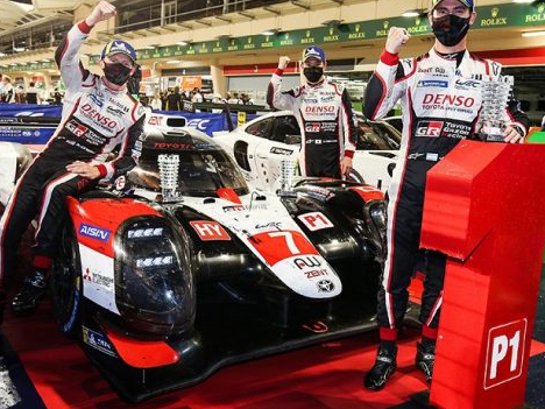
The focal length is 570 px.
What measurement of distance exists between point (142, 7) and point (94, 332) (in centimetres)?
3474

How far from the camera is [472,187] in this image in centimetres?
200

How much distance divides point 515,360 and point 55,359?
2.03 m

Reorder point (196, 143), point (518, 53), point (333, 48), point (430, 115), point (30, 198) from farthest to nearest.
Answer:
point (333, 48), point (518, 53), point (196, 143), point (30, 198), point (430, 115)

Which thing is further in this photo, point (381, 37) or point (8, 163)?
point (381, 37)

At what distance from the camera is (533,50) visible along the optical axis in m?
14.3

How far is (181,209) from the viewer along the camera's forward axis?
9.94ft

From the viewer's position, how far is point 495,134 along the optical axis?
228 centimetres

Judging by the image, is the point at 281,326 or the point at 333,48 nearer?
the point at 281,326

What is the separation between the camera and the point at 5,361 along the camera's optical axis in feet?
8.77

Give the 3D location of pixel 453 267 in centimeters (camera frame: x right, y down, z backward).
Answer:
(70, 24, -220)

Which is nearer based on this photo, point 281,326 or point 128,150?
point 281,326

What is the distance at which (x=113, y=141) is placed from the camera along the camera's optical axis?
11.4 ft

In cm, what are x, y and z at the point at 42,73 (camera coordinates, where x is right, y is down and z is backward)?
(-1790, -1019, -4561)

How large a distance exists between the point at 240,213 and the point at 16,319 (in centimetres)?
134

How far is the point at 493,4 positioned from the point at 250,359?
13.5 m

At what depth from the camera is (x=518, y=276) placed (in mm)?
2198

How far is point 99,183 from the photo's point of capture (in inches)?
128

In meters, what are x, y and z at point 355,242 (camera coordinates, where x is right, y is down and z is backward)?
(0.45, 0.21, -3.09)

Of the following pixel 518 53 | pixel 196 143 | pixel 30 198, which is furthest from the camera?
pixel 518 53

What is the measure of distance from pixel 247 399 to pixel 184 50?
78.1 ft

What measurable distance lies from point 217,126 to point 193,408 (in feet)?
35.6

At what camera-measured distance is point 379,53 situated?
18143 mm
